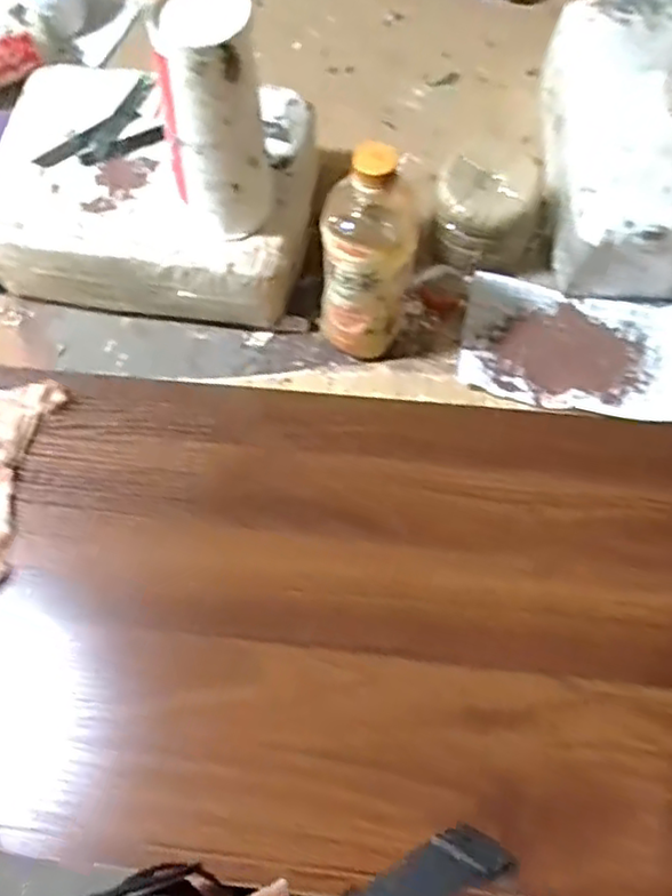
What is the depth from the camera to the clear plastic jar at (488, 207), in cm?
66.4
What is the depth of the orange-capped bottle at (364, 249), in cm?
57.2
